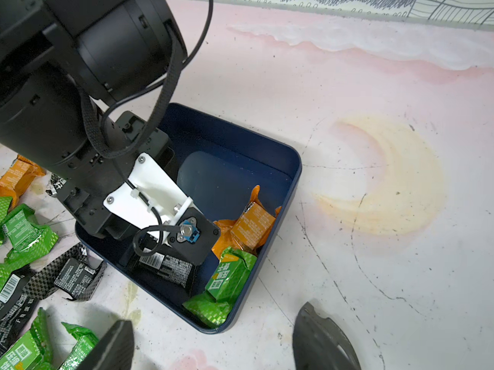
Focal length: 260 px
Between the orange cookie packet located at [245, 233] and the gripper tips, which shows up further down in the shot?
the gripper tips
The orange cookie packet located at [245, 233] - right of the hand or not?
yes
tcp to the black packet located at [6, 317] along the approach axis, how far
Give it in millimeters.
123 mm
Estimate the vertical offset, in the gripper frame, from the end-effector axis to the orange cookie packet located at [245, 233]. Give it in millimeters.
74 mm down
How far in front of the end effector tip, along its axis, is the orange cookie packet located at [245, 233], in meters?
0.160 m
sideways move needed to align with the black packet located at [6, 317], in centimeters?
22.0 cm left
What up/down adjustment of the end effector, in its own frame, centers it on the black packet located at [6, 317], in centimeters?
15.2 cm down
